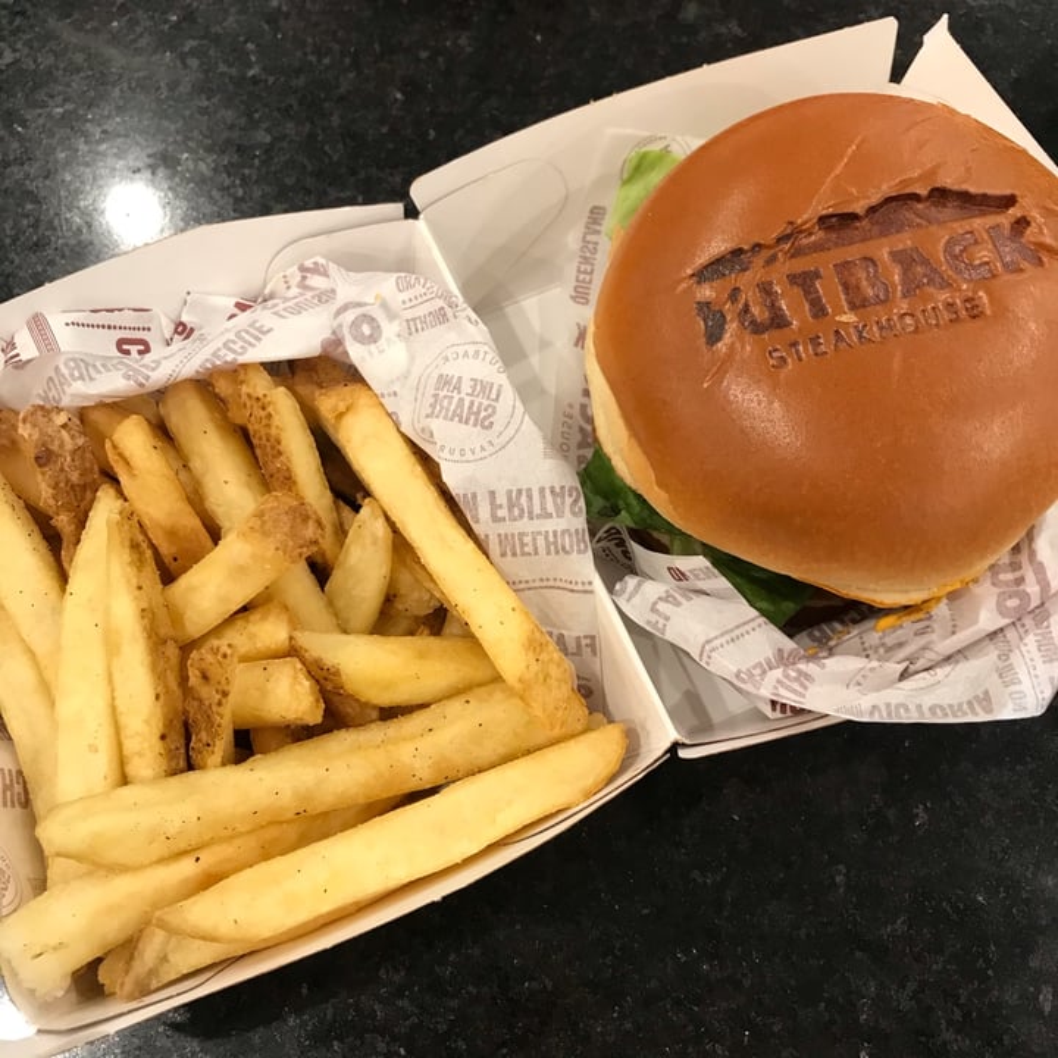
Query: From where this photo was taken, how far away is the cardboard flap located at (548,156)? I need it in inches. A rough figure will do. Just the number.
Result: 16
Query: Measure longest side of the french fry located at (297,781). I need it in inches. A rough figure will do. Just the number.
Result: 4
Query: How far is the cardboard flap located at (548,156) located from the french fry located at (297,781)? I need it in inches. A rough figure will do. Just the number.
Result: 7
